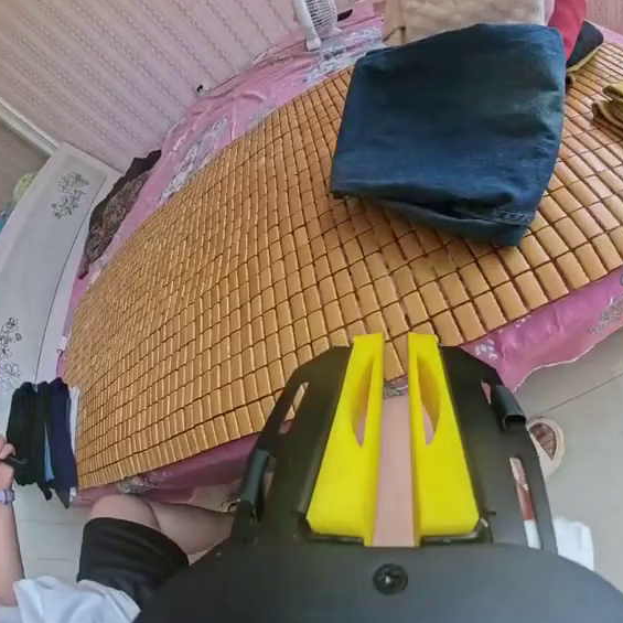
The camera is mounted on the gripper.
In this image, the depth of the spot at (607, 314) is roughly 26.0 cm.
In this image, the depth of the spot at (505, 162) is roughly 27.6 cm.
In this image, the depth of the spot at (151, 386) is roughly 62.5 cm.
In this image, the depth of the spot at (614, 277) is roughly 22.9 cm.
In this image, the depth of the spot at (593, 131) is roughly 28.1 cm.
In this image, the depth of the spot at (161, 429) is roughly 55.1 cm.
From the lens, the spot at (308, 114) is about 69.5 cm away.
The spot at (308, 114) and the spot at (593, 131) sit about 61.9 cm from each other.
